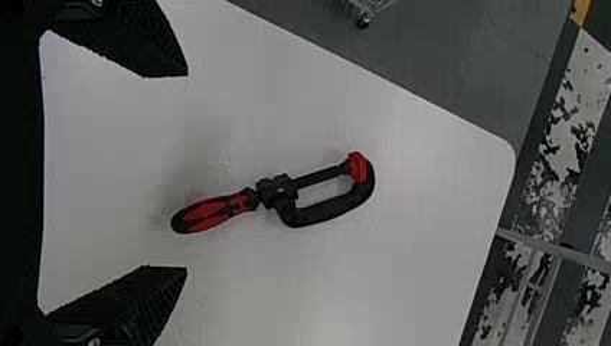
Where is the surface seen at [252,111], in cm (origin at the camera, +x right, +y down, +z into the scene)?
(-5.1, -5.8, 30.4)

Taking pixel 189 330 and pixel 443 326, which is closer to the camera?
pixel 189 330

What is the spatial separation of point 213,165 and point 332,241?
154 millimetres

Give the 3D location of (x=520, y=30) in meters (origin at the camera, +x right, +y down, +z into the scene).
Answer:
(0.959, -0.628, 1.380)

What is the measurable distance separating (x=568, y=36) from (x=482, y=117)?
0.715 meters

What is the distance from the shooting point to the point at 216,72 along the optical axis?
11.36 inches

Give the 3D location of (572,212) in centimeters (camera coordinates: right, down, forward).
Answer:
(147.8, 22.8, 171.3)

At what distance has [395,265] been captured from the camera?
0.387m

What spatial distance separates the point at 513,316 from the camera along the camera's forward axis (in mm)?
1532

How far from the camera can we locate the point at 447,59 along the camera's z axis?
125.4 centimetres

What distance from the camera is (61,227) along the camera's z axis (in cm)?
25.9

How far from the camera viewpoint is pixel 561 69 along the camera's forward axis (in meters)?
1.546

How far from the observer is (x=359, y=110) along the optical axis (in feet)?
1.133

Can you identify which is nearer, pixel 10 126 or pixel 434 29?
pixel 10 126

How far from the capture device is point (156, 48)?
141 millimetres

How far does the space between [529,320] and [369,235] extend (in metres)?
1.867

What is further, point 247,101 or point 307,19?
point 307,19

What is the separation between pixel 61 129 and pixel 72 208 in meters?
0.066

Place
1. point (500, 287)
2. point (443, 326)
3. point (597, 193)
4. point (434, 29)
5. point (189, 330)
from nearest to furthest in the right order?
point (189, 330) < point (443, 326) < point (434, 29) < point (500, 287) < point (597, 193)

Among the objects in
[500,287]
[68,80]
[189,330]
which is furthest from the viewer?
[500,287]

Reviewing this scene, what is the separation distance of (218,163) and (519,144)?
5.365 feet

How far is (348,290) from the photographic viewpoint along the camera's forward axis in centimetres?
36.6

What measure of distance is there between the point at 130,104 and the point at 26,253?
0.212m
